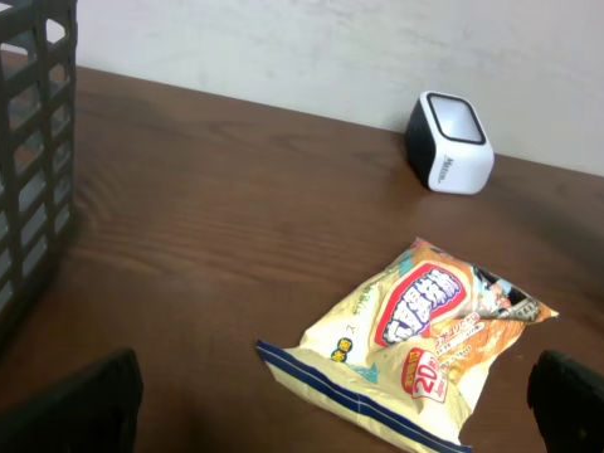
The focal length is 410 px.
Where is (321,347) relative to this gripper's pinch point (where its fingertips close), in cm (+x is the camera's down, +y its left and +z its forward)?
(4.9, -0.7, 18.4)

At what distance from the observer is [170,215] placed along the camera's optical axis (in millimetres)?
364

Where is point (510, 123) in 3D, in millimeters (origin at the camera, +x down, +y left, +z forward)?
(-163, -331, 624)

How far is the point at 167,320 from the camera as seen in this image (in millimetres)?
282

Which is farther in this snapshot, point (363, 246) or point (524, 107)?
point (524, 107)

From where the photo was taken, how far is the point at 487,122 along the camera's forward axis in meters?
0.621

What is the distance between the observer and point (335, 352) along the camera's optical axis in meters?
0.278

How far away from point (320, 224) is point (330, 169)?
0.368 ft

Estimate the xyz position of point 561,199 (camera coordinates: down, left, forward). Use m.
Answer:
(-0.041, -0.390, 0.583)

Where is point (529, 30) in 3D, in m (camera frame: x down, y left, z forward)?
(-0.270, -0.313, 0.538)

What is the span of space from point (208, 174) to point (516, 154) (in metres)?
0.517

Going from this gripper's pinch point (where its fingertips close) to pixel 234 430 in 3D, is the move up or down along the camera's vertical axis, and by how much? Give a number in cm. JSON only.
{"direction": "down", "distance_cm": 8.2}

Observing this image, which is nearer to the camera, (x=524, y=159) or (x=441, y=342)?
(x=441, y=342)

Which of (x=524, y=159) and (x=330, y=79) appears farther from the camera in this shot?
(x=524, y=159)

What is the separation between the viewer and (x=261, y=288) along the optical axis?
12.69 inches

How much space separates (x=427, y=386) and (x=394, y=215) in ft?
0.829

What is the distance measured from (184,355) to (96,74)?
16.99 inches

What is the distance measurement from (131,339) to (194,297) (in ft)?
0.167

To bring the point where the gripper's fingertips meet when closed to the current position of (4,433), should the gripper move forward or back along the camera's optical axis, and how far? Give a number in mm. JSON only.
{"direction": "back", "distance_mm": 32}

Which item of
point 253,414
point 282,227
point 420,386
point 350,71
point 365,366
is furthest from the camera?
point 350,71

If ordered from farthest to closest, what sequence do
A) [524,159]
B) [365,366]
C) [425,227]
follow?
1. [524,159]
2. [425,227]
3. [365,366]

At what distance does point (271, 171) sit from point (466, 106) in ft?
0.914

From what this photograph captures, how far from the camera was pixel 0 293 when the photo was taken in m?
0.215

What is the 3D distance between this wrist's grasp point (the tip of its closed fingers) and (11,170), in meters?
0.175

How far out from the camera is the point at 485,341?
0.282m

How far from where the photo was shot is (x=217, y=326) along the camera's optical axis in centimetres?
28.7

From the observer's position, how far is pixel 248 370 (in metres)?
0.265
